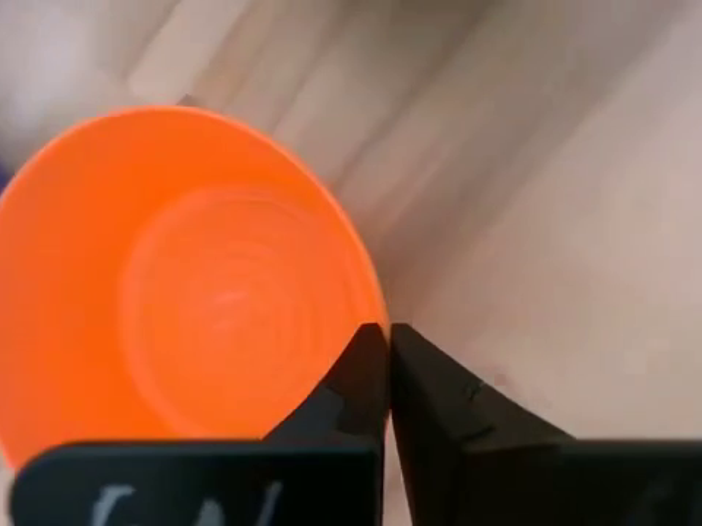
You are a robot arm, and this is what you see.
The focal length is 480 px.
What's the distance to the spot at pixel (60, 482) from the camera position?
A: 6.7 cm
B: 3.4 cm
C: 13.2 cm
B
What's the distance to the spot at pixel (525, 272) from the camera position?
A: 16.8 cm
B: 8.0 cm
A
What's the distance to the spot at pixel (92, 377) from the camera position?
A: 7.5 cm
B: 14.5 cm
C: 27.9 cm
B
